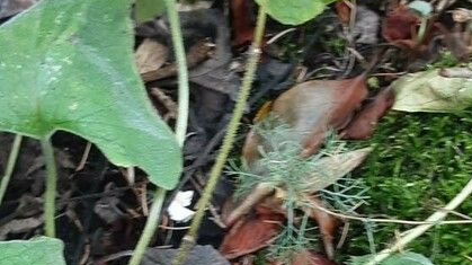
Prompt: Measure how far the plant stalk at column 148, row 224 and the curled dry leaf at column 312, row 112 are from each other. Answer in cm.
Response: 10.5 centimeters

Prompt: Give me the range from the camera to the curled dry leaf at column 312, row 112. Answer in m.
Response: 0.593 meters

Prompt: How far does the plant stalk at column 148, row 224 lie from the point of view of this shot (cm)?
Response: 54.3 centimeters

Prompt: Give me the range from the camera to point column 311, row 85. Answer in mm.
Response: 597 millimeters

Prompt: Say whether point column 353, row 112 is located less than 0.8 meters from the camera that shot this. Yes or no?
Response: Yes

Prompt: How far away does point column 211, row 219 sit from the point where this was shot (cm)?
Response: 58.5 centimeters

